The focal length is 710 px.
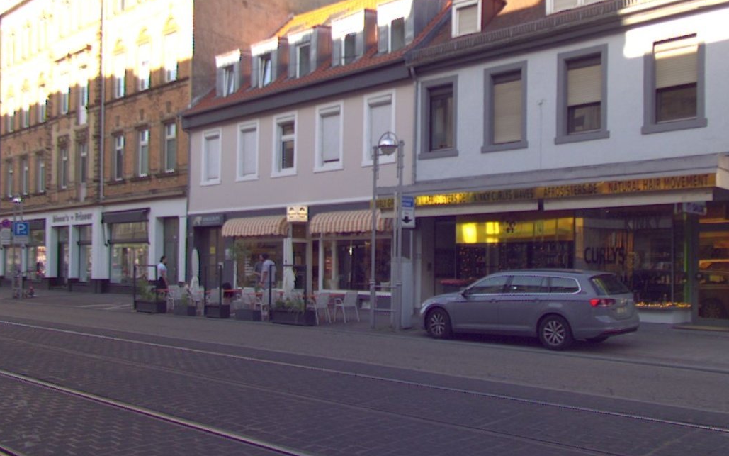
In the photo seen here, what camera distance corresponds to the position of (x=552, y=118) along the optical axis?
17788 mm

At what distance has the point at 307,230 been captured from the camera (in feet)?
83.5

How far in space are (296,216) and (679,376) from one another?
15.7 m

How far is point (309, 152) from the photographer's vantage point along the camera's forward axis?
2438 cm

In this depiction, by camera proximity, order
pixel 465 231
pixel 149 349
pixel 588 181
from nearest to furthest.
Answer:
pixel 149 349
pixel 588 181
pixel 465 231

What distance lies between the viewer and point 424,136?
20.8 metres

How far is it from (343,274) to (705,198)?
44.0ft

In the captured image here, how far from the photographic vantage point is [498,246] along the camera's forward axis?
62.1ft

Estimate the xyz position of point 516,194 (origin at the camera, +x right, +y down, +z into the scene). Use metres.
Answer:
(3.57, -0.75, 16.39)

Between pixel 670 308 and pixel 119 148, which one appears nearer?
pixel 670 308

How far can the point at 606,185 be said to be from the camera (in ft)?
48.5

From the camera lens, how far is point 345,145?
75.8 ft

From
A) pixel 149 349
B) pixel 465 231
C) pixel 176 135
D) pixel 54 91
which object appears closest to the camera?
pixel 149 349

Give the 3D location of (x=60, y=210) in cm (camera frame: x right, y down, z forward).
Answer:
(-1552, -86, 3715)

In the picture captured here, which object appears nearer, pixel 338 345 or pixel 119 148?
pixel 338 345

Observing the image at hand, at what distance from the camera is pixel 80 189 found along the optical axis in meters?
36.6

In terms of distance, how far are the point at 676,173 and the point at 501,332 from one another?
4.68 meters

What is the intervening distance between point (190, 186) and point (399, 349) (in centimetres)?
1854

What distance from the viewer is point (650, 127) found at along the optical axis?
52.3 ft

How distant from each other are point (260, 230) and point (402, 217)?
9.85 meters

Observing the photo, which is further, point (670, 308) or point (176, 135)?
point (176, 135)

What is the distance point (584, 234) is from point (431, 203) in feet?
12.8

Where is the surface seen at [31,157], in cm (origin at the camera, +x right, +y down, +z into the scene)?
(-1876, -383, 4110)
